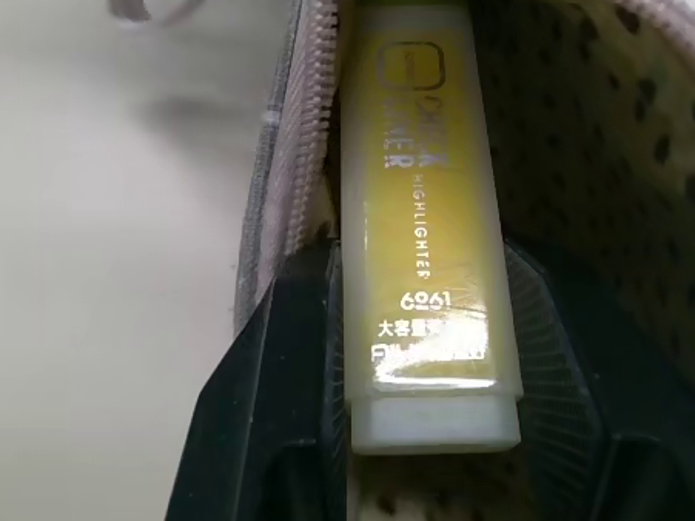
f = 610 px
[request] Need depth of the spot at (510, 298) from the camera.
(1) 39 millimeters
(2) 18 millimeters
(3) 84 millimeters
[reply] (3)
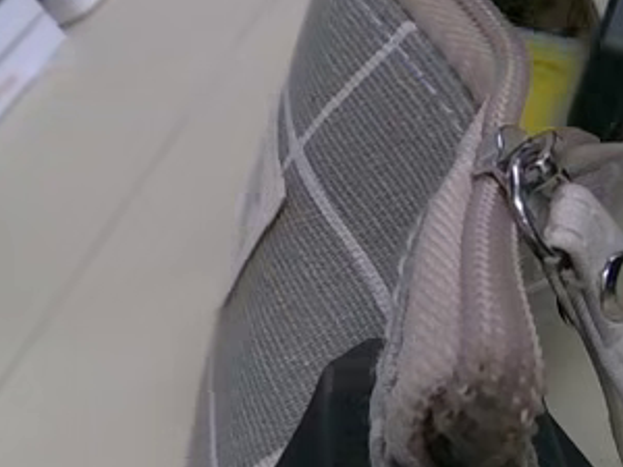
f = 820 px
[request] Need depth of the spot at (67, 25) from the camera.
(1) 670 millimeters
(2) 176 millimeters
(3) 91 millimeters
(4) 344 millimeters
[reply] (1)
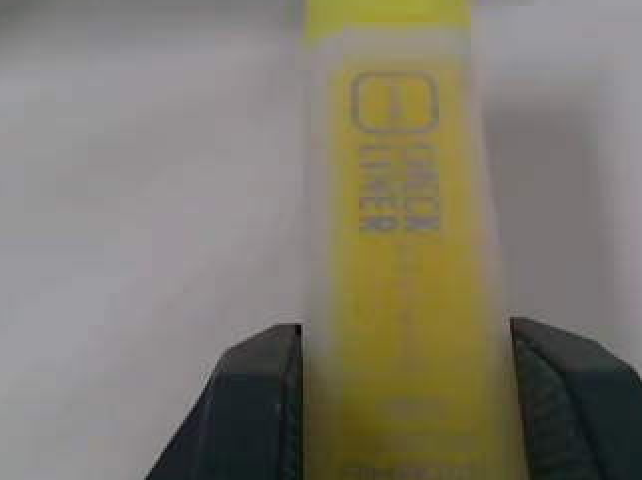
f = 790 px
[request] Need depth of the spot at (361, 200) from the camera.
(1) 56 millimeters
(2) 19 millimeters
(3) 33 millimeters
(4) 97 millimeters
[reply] (4)
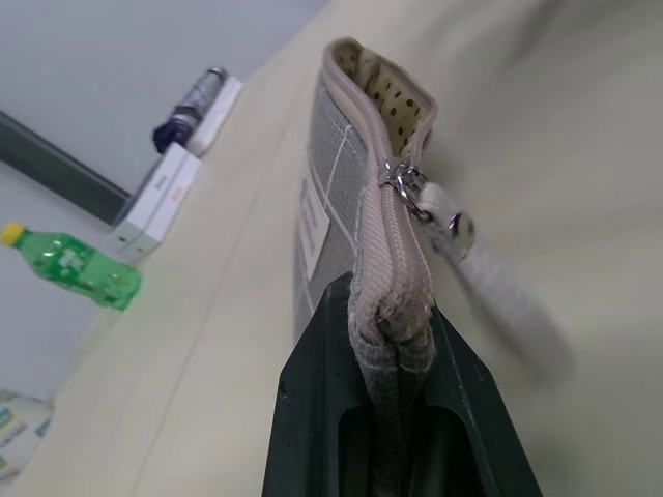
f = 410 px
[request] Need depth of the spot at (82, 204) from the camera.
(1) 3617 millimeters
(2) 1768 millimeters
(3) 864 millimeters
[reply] (3)
